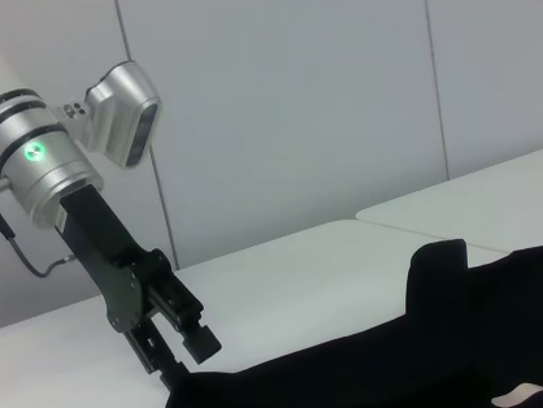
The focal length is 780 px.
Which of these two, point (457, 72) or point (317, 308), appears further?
point (457, 72)

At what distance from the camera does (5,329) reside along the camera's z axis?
792 mm

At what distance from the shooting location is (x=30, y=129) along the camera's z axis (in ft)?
1.793

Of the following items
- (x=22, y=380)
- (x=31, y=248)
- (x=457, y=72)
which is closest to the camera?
(x=22, y=380)

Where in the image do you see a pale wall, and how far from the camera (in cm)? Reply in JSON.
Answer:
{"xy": [359, 55], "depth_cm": 98.5}

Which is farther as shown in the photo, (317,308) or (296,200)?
(296,200)

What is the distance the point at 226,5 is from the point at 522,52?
1.403ft

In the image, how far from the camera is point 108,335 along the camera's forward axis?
28.17 inches

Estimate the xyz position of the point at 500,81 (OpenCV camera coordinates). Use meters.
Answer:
(0.310, -0.166, 1.075)

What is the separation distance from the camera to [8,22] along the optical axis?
0.825m

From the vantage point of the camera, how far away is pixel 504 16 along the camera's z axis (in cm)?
105.7

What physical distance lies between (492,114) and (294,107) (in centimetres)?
29.8

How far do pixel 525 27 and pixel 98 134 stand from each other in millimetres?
695

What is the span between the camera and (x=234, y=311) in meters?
0.719

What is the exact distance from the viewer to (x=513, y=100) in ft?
3.574

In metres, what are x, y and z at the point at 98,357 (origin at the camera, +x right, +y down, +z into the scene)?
(-0.148, 0.132, 0.670)

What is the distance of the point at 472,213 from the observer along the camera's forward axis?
88.0 centimetres

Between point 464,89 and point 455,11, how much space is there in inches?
4.01
